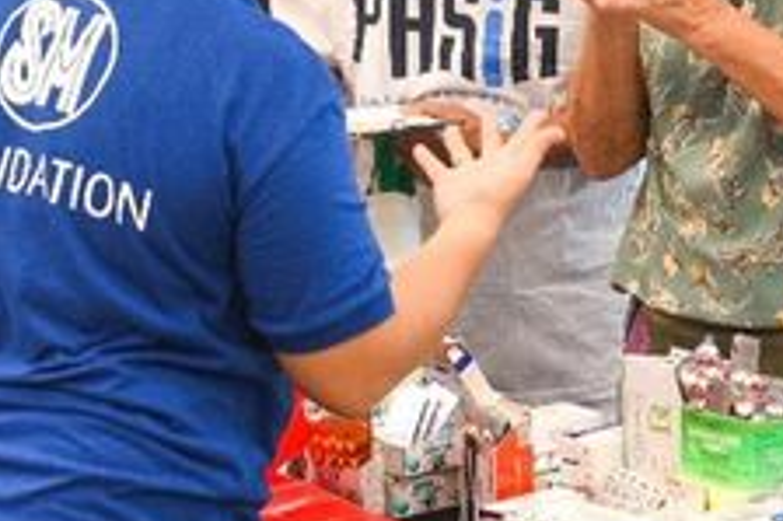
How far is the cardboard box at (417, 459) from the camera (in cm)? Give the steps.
Endpoints: (372, 459), (461, 454)
Physical size ≈ 8.6 cm
Size in the image = √((461 - 372)² + (459 - 454)²) = 89 px
Focal length ≈ 2530 px
Depth = focal length · physical size / size in the image = 2530 · 8.6 / 89 = 244.5 cm
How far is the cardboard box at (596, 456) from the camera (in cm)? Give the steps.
Endpoints: (599, 428), (598, 494)
Physical size ≈ 6.1 cm
Size in the image = √((599 - 598)² + (494 - 428)²) = 66 px
Depth = focal length · physical size / size in the image = 2530 · 6.1 / 66 = 233.8 cm
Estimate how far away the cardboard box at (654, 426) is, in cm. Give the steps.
Endpoints: (650, 354), (650, 480)
Physical size ≈ 11.5 cm
Size in the image = 480 - 354 = 126 px
Depth = focal length · physical size / size in the image = 2530 · 11.5 / 126 = 230.9 cm
